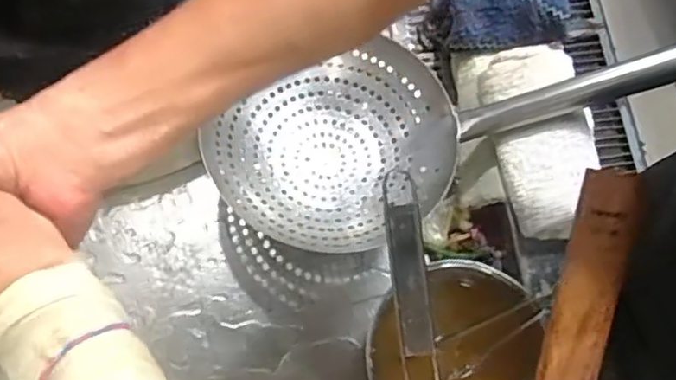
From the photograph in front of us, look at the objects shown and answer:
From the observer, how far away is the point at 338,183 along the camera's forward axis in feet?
2.128

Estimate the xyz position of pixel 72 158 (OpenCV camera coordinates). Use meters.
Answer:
(-0.147, -0.017, 0.354)

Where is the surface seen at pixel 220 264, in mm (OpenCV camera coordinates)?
(-120, 76, 650)

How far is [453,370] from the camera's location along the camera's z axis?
0.579m

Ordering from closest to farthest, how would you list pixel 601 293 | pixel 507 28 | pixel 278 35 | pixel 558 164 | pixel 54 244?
pixel 54 244 < pixel 278 35 < pixel 601 293 < pixel 558 164 < pixel 507 28

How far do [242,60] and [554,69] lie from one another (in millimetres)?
354

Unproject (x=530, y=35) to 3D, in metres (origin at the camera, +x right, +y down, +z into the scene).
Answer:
(0.195, -0.156, 0.654)

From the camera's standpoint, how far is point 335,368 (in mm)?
630

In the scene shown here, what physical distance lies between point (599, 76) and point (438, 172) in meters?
0.163

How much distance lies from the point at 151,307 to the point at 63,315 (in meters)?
0.343

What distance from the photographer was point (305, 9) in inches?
14.05

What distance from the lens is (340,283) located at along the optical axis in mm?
657

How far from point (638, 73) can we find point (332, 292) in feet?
1.144

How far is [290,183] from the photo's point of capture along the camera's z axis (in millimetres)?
639

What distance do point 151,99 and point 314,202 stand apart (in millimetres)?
290

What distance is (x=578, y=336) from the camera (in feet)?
1.373

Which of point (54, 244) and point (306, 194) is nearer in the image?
point (54, 244)

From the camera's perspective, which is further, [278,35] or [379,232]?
[379,232]

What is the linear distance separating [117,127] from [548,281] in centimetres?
41.8

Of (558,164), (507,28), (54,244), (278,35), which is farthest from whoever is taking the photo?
(507,28)

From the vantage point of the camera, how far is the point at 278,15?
0.355 m

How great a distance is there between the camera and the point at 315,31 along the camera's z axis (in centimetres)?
36.5
